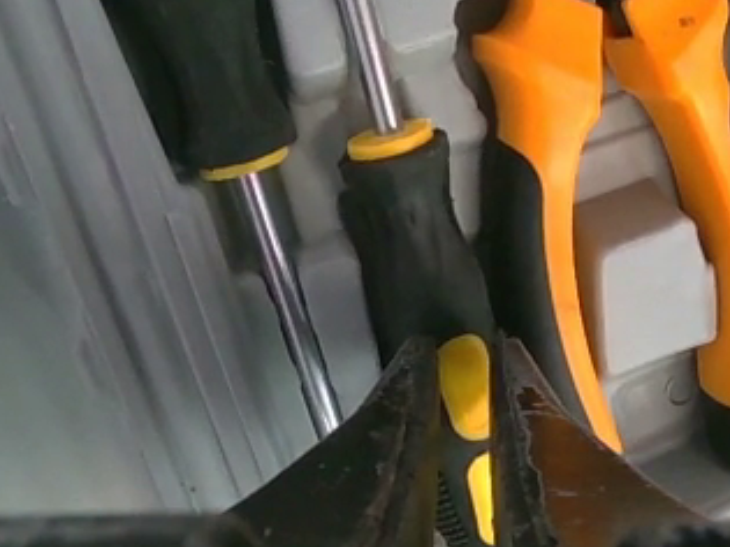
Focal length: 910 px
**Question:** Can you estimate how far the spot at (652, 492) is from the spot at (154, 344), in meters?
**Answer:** roughly 0.086 m

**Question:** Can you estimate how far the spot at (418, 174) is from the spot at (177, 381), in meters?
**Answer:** roughly 0.050 m

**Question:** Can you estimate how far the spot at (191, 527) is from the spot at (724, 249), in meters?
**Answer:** roughly 0.148 m

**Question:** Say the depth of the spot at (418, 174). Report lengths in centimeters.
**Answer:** roughly 14.1 cm

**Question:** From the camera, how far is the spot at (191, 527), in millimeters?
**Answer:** roughly 36 mm

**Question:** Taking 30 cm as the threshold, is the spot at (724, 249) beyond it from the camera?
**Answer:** no

